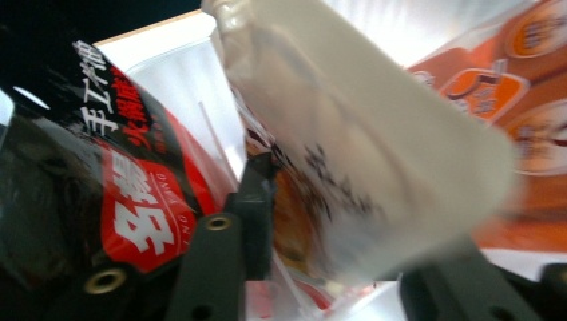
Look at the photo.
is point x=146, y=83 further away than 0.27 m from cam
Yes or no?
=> No.
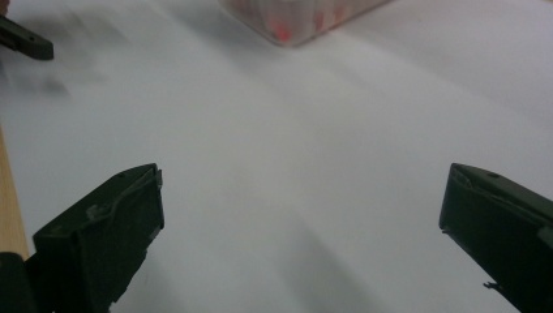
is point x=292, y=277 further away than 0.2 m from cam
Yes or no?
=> No.
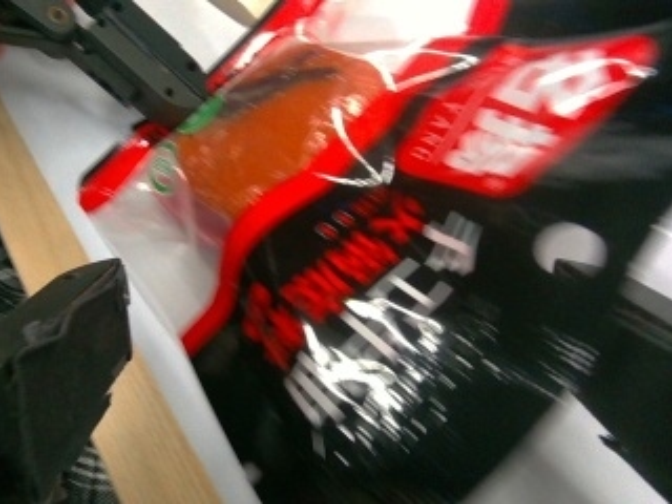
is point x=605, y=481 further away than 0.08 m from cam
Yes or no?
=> Yes.
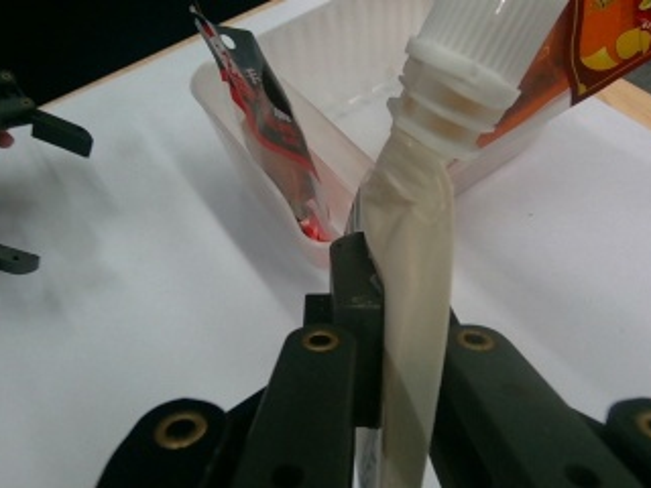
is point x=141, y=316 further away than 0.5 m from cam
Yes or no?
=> No.
